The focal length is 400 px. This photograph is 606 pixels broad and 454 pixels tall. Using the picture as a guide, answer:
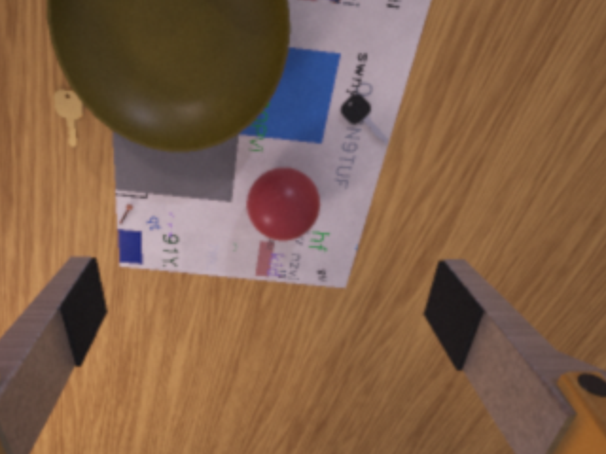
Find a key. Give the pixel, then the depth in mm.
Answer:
[360, 114], 361 mm

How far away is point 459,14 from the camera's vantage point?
339 mm

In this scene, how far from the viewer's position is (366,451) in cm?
61.6

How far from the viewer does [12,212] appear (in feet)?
1.197

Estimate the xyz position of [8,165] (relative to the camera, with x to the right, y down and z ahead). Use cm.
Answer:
(-28.3, -5.9, 34.2)

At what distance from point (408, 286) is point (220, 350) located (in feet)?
0.781

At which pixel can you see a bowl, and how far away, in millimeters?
(167, 14), 301 millimeters

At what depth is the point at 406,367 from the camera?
53.4 centimetres

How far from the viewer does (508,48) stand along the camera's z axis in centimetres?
35.8

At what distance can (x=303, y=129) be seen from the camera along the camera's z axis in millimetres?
364

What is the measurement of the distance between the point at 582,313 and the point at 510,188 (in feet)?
0.678

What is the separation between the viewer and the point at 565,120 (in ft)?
1.296

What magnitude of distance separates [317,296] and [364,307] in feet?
0.193

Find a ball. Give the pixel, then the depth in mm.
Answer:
(283, 203), 327 mm

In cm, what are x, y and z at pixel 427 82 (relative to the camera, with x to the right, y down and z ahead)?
(10.2, -12.3, 36.1)

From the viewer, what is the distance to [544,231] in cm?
45.2
